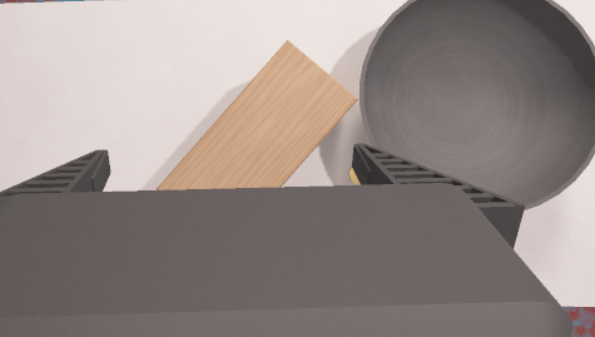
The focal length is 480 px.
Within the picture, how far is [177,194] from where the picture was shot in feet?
0.29

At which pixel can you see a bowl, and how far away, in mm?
(486, 88), 378 mm

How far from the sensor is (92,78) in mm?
370

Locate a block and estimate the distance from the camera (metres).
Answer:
[266, 128], 0.302 metres

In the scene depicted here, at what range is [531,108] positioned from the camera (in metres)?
0.37

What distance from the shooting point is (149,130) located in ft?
1.22

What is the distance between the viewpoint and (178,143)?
1.227ft

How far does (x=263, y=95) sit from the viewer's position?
0.30m

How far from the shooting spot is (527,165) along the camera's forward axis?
36.3cm

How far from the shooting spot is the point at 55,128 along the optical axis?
1.212ft
